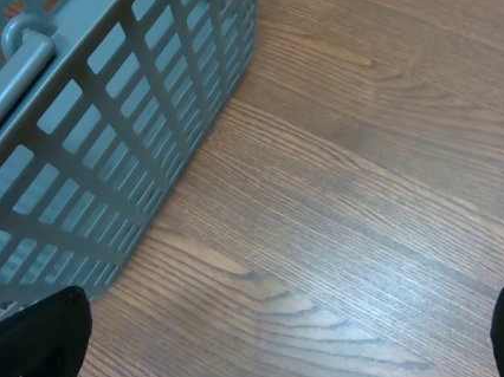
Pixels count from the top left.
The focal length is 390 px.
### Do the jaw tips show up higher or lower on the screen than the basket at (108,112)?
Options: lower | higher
lower

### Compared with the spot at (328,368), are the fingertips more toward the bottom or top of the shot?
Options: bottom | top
top

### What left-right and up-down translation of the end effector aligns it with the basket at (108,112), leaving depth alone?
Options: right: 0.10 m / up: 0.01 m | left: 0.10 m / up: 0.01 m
left: 0.10 m / up: 0.01 m

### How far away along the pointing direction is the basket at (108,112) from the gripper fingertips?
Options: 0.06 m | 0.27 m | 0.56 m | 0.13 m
0.13 m

